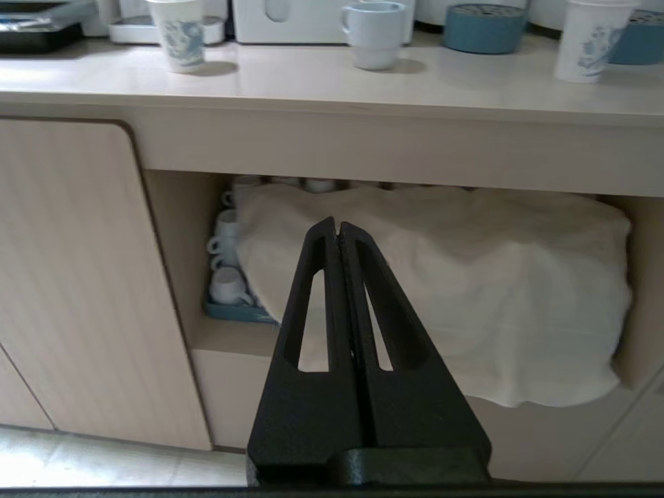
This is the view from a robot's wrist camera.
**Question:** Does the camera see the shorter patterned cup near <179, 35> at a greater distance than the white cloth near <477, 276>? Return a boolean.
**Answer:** False

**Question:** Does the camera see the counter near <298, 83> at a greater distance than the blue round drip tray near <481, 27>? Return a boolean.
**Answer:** False

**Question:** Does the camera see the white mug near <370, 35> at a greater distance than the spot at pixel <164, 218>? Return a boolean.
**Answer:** False

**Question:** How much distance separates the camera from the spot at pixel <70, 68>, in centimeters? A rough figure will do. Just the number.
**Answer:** 63

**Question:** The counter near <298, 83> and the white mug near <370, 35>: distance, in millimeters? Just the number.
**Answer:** 114

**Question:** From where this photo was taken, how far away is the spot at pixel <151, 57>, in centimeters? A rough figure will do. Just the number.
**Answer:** 68

